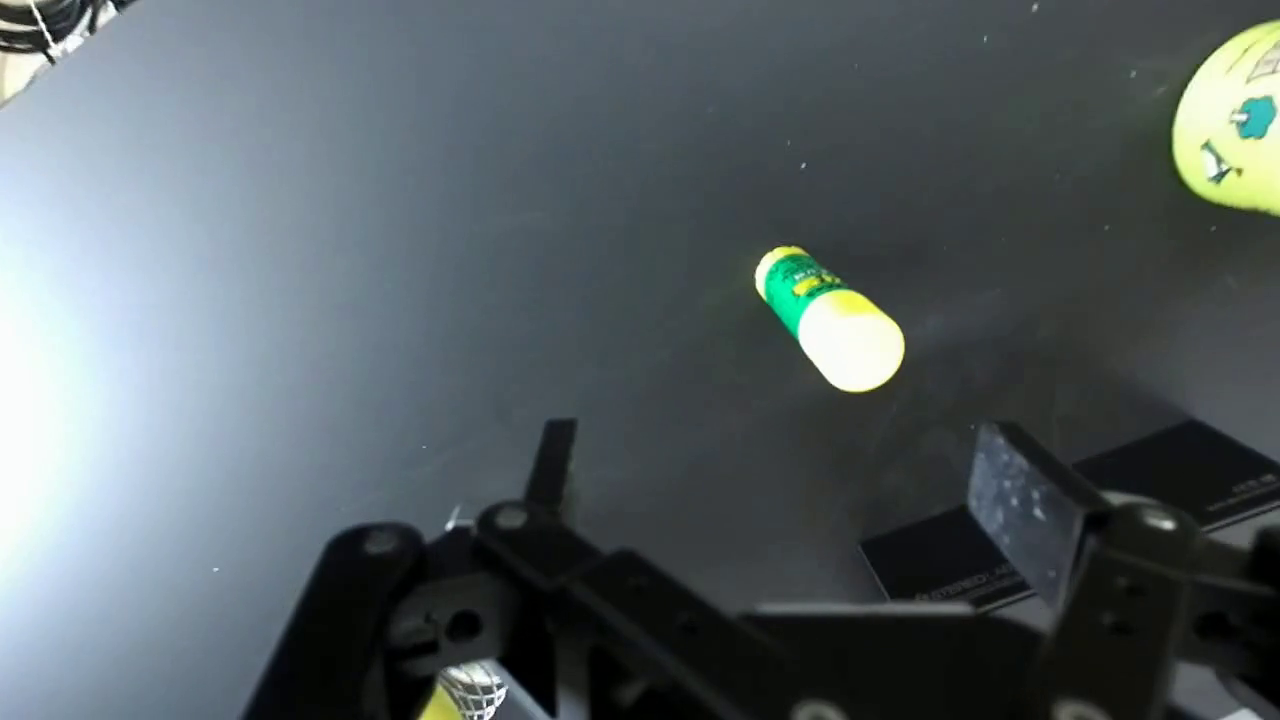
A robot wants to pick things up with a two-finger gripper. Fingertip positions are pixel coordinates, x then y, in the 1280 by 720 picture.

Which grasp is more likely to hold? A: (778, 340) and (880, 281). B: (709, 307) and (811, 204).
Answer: A

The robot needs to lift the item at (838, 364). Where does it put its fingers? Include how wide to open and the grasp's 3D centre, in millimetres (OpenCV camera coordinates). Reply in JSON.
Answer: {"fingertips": [[786, 373], [886, 277]], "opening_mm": 53, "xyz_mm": [75, -15, 288]}

